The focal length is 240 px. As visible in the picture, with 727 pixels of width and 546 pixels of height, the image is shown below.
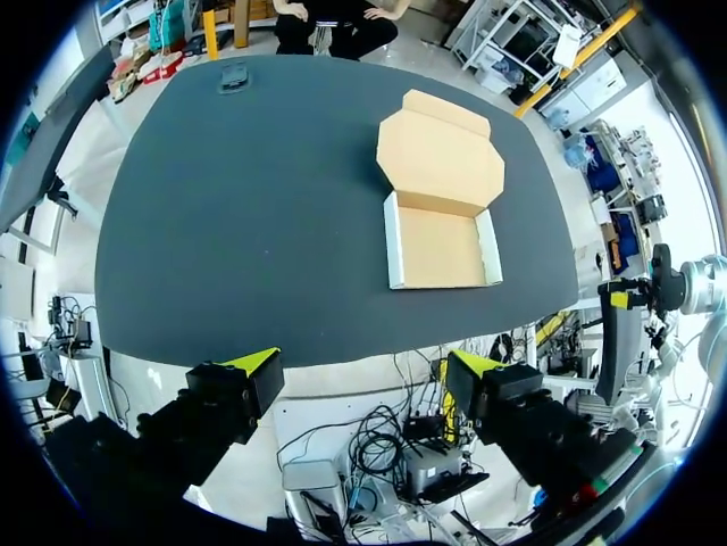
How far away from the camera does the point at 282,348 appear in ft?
0.962

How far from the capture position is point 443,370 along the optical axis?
1.106m

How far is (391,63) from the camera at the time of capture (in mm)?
1680

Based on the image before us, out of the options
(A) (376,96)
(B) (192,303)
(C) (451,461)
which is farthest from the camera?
(C) (451,461)

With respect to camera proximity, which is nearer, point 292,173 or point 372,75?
point 292,173

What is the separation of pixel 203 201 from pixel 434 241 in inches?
14.91

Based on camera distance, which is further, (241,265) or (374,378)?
(374,378)

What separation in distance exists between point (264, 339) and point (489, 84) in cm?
337.1

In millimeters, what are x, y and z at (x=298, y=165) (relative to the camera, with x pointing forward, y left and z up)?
(354, 109, 164)

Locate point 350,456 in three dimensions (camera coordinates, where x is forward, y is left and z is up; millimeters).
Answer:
(817, 66, -840)

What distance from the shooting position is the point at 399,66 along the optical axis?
1698 millimetres

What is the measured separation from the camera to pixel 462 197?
37.4 centimetres

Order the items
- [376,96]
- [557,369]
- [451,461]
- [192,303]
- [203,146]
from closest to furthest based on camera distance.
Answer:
1. [192,303]
2. [203,146]
3. [376,96]
4. [451,461]
5. [557,369]

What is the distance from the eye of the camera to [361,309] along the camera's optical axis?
0.334m

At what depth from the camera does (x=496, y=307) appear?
40.3cm

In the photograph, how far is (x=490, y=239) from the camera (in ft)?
1.269

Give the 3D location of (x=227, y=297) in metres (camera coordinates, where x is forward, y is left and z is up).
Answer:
(0.286, 0.187, -0.041)

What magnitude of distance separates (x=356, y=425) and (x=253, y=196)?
3.235 feet

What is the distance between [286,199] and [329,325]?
0.195 m

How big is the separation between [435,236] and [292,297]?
0.819 ft

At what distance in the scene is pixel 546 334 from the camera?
1423mm

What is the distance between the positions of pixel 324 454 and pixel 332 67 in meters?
1.375
